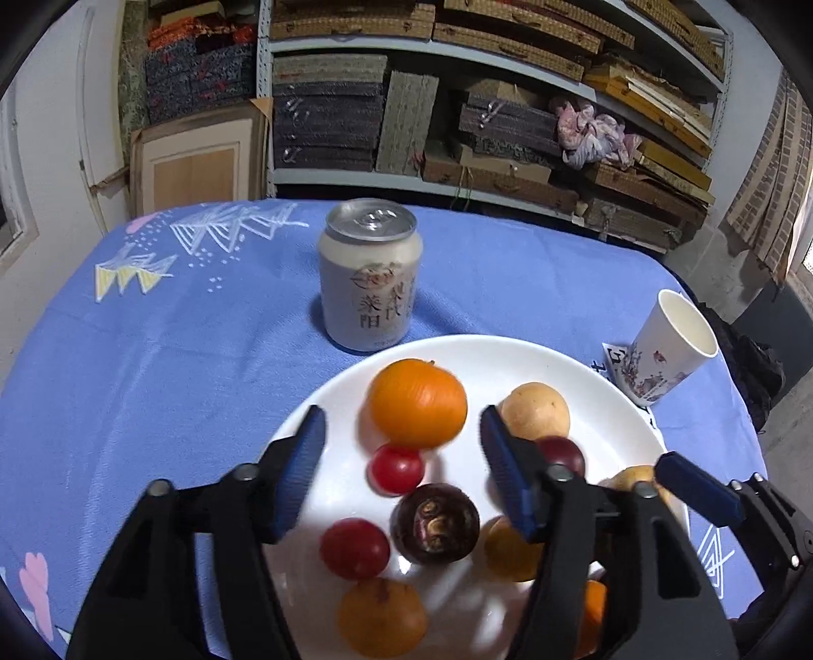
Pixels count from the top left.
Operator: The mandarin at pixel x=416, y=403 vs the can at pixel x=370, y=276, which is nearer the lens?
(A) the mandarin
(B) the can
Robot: A
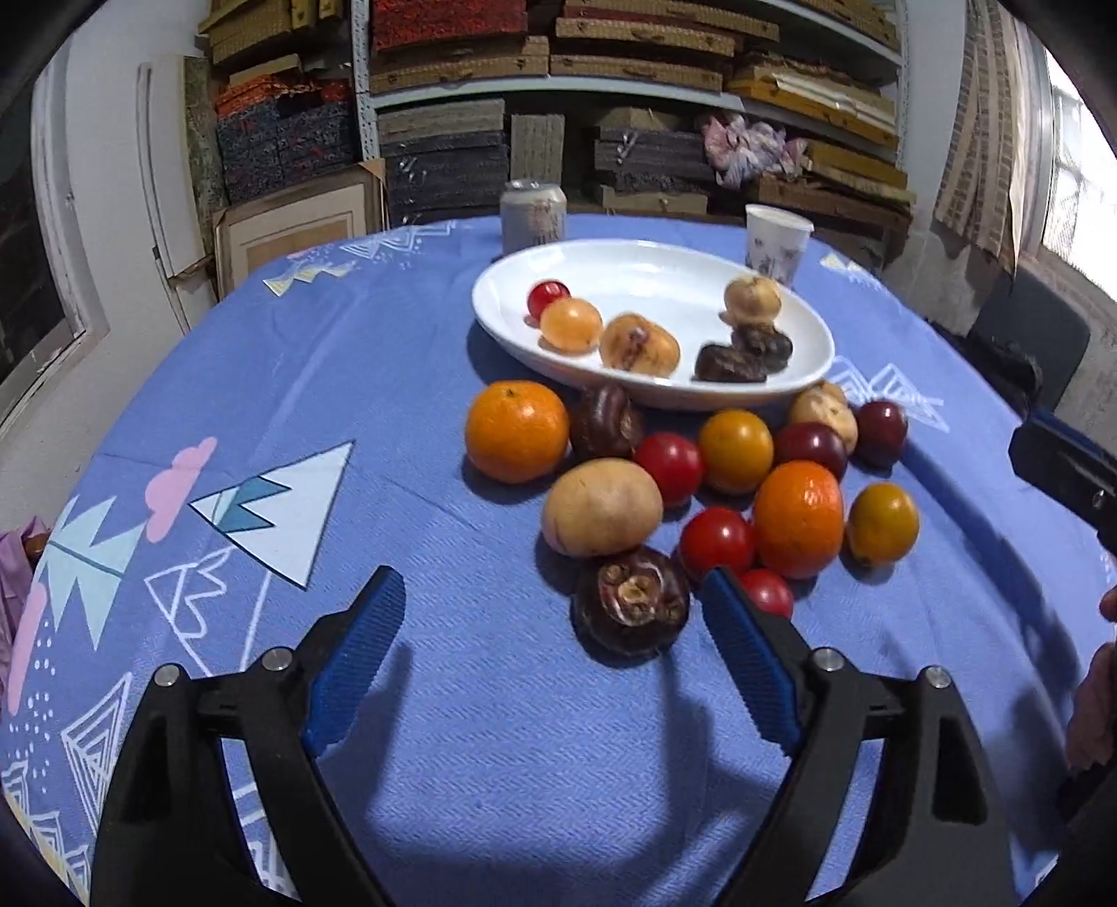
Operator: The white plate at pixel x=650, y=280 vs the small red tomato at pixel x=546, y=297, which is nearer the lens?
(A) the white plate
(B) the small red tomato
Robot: B
